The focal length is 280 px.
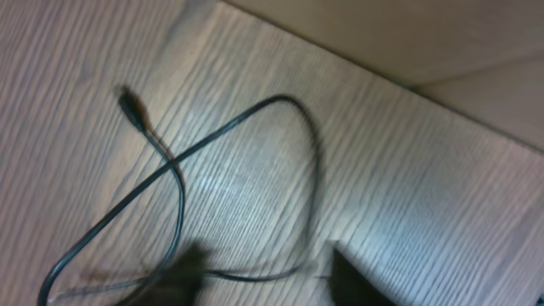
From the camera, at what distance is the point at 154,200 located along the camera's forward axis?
0.27 metres

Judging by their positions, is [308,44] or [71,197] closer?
[308,44]

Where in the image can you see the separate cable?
(229, 127)

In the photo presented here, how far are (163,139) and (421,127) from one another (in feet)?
0.80

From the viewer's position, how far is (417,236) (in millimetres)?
263

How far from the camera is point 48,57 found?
0.27m

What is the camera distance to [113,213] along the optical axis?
0.903 feet

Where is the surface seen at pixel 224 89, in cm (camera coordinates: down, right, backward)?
(-5.8, -4.2, -25.9)

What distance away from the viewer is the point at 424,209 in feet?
0.86

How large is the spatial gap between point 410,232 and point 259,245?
146 millimetres

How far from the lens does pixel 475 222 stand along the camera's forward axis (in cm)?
26.0

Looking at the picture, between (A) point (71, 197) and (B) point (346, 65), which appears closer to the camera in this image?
(B) point (346, 65)

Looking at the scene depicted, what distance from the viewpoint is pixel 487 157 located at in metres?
0.25

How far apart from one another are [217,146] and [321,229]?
0.420 feet

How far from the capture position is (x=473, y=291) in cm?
26.6

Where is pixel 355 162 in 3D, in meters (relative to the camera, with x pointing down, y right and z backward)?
(0.010, 0.081, -0.260)

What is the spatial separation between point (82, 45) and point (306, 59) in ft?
0.70
